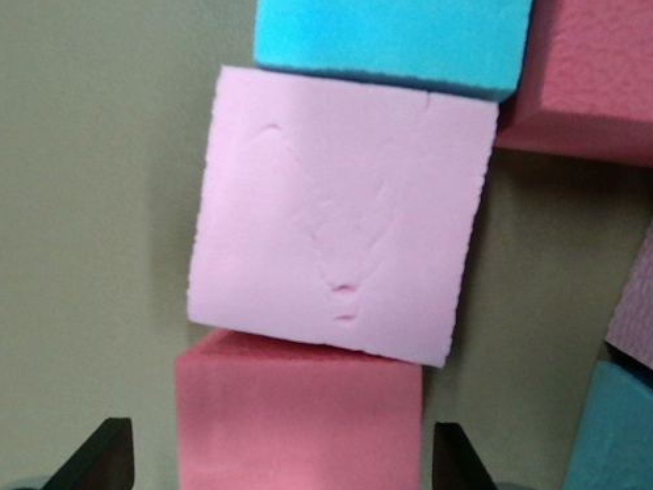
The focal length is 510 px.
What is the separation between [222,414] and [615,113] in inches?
4.29

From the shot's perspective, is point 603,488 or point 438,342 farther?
point 603,488

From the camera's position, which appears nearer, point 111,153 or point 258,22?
point 258,22

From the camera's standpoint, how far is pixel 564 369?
0.170 metres

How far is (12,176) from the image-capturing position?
0.184 m

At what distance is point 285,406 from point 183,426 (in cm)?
2.5

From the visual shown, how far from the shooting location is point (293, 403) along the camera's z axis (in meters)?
0.116

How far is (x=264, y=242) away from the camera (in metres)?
0.118

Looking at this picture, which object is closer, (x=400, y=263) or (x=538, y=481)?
(x=400, y=263)

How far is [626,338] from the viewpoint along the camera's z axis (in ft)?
0.511

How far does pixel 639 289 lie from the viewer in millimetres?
158

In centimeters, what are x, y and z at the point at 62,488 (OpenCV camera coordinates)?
(-6.0, 5.5, 11.2)

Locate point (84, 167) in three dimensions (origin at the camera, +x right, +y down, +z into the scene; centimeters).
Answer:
(-8.7, -2.8, 18.1)

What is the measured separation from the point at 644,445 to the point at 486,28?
0.114 m

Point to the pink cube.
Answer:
(339, 212)

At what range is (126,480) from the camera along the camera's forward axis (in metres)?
0.143

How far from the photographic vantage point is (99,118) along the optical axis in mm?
178

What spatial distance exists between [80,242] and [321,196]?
0.365 ft
